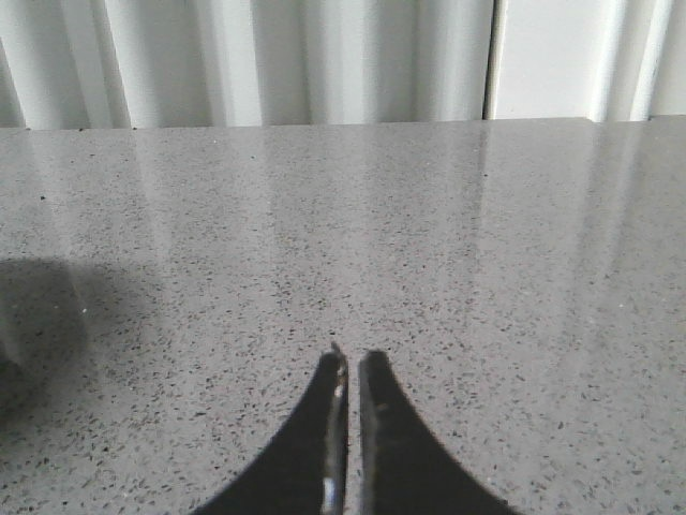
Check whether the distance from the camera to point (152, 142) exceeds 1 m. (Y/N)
N
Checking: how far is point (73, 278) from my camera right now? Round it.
0.32 m
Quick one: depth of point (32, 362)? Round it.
0.25 m
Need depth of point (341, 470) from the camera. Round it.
0.07 m
